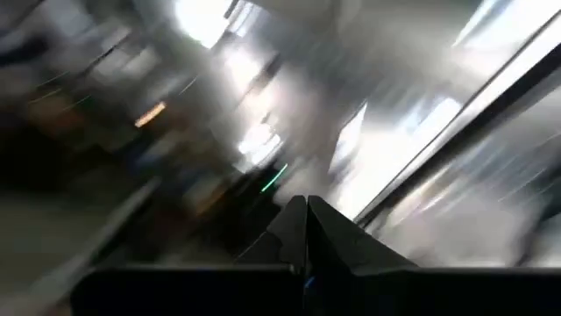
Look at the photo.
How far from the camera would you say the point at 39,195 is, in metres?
Estimated at 2.455 metres.
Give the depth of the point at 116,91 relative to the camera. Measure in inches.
101.7 inches, roughly.
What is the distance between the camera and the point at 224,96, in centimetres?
About 236.3 centimetres from the camera.
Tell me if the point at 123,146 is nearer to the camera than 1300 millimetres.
no
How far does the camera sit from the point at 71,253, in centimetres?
234.8 centimetres from the camera.
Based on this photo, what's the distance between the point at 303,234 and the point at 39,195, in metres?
3.208 metres or so.
